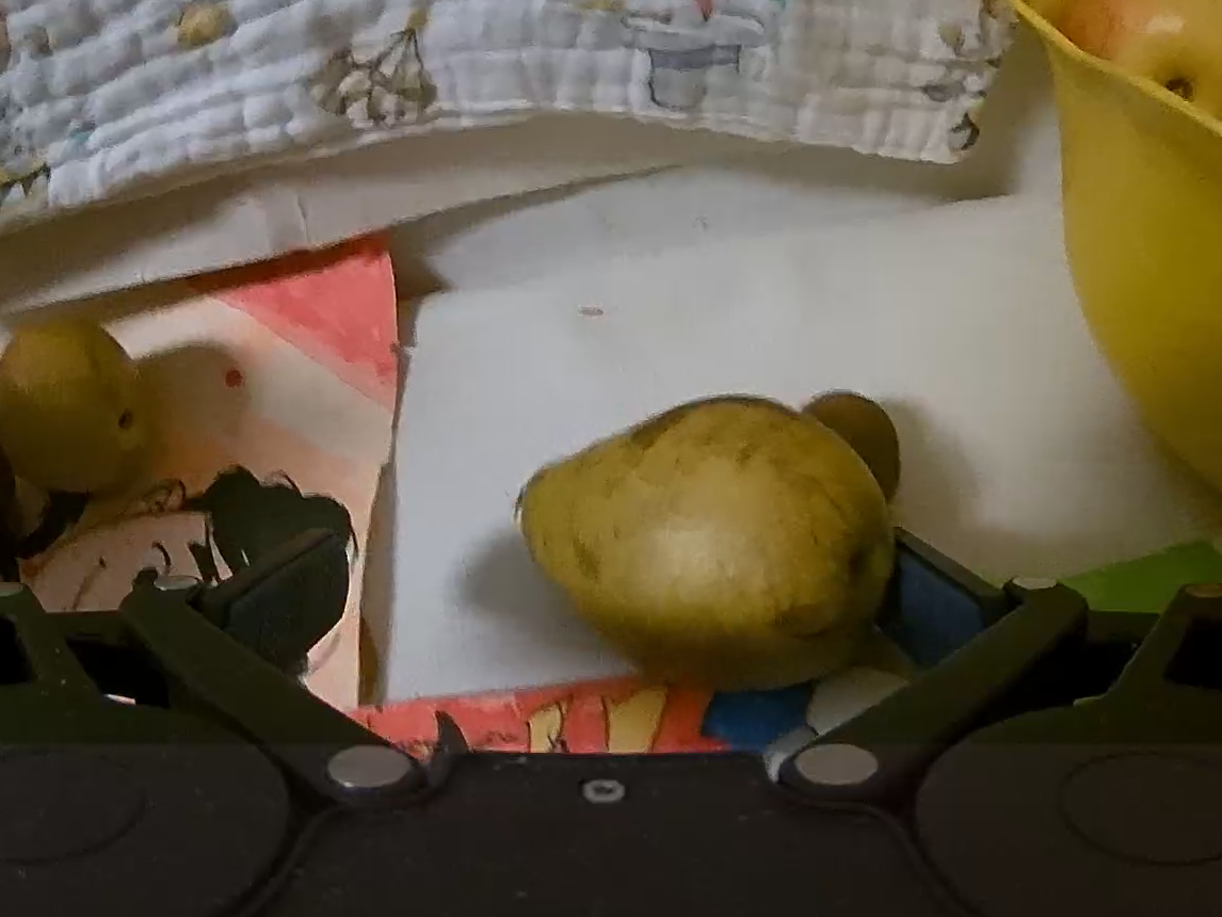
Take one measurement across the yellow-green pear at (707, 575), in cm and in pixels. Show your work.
Real span ~ 5.0 cm
Edges: (702, 400), (711, 688)
Apparent span = sqrt((711 - 702)**2 + (688 - 400)**2) = 288 px
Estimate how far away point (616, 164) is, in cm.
23.4
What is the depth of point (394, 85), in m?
0.190
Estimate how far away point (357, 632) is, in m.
0.169
